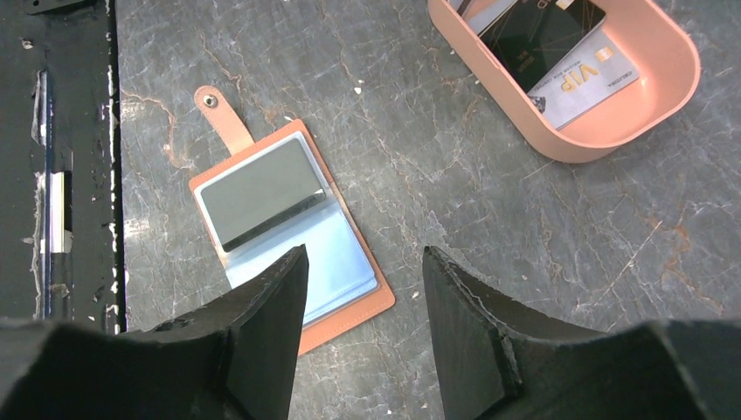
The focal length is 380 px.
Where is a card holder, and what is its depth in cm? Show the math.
Pixel: (348, 297)
Opposite edges: (207, 86), (336, 336)
Size in the image = √((336 - 207)² + (336 - 86)²) = 281 px
Physical size ≈ 21.1 cm
Distance = focal length × physical size / size in the image = 380 × 21.1 / 281 = 28.5 cm
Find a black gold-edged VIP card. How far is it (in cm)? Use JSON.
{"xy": [543, 26], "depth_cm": 26.8}
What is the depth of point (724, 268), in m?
0.240
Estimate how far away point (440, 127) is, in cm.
28.3
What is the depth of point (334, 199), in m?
0.280
